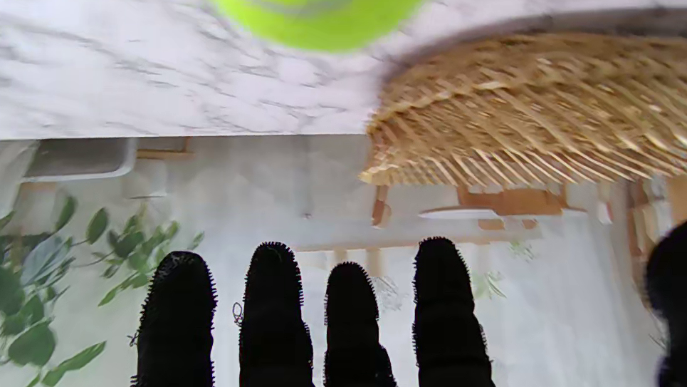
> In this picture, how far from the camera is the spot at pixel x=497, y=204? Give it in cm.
76.0
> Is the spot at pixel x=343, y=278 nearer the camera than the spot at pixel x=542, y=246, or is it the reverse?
spot at pixel x=343, y=278
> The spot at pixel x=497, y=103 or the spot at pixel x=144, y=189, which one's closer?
spot at pixel x=497, y=103
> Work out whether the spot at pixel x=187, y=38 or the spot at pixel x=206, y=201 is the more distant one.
spot at pixel x=206, y=201
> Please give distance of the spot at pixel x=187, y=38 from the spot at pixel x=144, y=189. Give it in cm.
51.2
